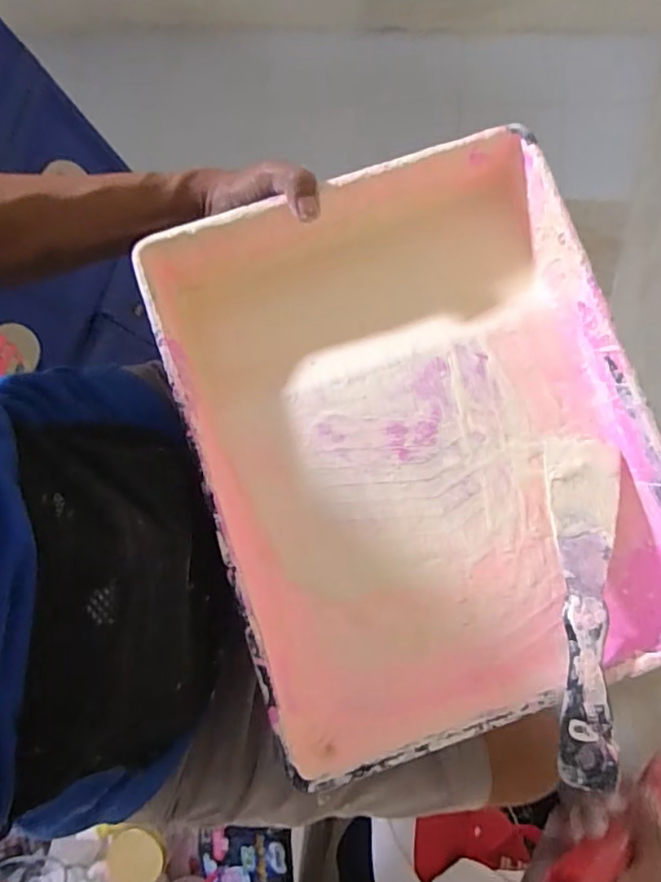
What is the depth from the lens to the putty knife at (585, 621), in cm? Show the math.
Edge pixels: (581, 440), (581, 791)
True size across the line of sight: about 20.9 cm
Size in pixels = 791 - 440 = 351 px
Focal length: about 590 px
Depth = focal length * true size / size in pixels = 590 * 20.9 / 351 = 35.1 cm
